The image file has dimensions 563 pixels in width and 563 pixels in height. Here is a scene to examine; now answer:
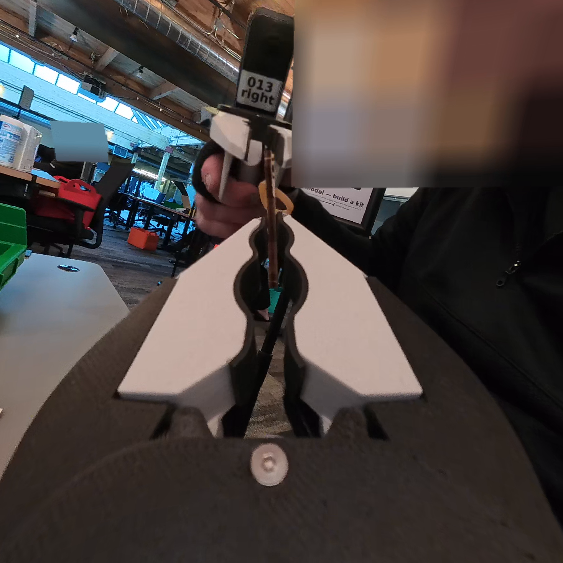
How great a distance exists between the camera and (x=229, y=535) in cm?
4.6

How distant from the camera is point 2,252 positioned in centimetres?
40.8

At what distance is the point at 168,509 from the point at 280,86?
312mm

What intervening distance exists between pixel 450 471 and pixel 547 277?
0.847 ft

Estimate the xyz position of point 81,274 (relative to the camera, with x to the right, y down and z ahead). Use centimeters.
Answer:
(-36.7, -1.6, 55.2)

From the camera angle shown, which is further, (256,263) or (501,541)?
(256,263)

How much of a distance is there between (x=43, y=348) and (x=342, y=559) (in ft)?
1.182

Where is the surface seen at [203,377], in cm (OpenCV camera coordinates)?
(-1.7, 2.0, 6.8)

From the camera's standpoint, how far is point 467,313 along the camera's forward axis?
0.920ft

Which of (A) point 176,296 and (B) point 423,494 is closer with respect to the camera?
(B) point 423,494

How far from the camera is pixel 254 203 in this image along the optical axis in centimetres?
26.3

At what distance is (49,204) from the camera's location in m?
1.810

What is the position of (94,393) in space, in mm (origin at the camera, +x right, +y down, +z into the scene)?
(-39, 22, 65)

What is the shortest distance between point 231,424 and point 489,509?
0.785 meters

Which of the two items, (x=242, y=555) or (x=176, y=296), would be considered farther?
(x=176, y=296)

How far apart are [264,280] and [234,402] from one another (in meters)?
0.196

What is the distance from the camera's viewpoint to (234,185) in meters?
0.253

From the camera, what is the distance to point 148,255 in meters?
4.347

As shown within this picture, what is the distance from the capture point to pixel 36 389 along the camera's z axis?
0.827 ft

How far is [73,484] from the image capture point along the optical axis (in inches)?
1.95

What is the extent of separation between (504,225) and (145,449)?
13.19 inches
